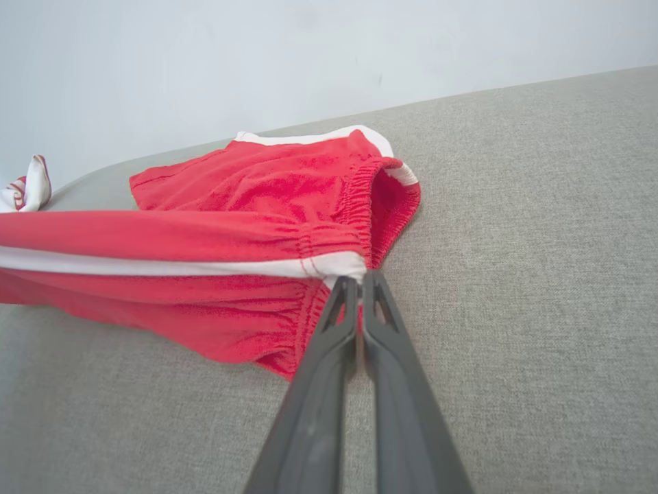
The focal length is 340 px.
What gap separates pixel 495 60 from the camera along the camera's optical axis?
1.677 feet

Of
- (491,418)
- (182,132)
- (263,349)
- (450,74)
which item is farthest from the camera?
(182,132)

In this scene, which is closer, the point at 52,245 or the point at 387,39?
the point at 52,245

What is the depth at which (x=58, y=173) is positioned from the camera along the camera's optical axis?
3.223 feet

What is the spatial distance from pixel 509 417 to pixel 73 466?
8.68 inches

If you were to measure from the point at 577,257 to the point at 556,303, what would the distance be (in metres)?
0.03

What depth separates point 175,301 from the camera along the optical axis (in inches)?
7.10

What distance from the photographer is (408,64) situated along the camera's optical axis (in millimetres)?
559

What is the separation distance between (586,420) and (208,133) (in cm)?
79.7

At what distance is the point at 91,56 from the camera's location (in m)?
0.74

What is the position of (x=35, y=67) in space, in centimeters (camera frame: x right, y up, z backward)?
(-62.9, 38.5, -79.6)

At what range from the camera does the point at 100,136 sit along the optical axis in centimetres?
86.0

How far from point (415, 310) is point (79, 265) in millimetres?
177

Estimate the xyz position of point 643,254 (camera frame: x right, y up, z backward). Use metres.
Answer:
(0.155, -0.003, -0.144)

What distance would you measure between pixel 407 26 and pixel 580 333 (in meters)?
0.55

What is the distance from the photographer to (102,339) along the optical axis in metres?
0.24

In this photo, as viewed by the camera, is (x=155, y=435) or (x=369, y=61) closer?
(x=155, y=435)

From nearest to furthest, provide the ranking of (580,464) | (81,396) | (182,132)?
(580,464) → (81,396) → (182,132)

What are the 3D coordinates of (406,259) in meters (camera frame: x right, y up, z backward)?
(0.046, -0.007, -0.194)

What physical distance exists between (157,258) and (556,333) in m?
0.19

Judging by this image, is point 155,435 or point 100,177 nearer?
point 155,435

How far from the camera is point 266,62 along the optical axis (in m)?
0.64

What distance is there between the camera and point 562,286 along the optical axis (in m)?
0.15
